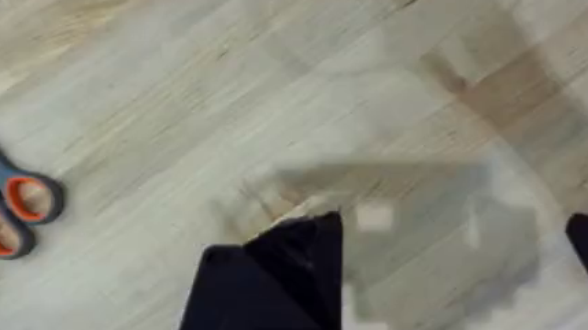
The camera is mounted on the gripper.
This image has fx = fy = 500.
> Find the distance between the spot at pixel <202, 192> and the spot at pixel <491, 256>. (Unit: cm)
Approximately 25.1 cm.
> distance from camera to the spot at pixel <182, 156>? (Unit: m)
About 0.443 m.
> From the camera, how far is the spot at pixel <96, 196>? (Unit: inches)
Its depth is about 17.7 in.
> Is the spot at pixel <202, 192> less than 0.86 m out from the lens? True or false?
true
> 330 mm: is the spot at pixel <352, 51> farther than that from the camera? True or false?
true
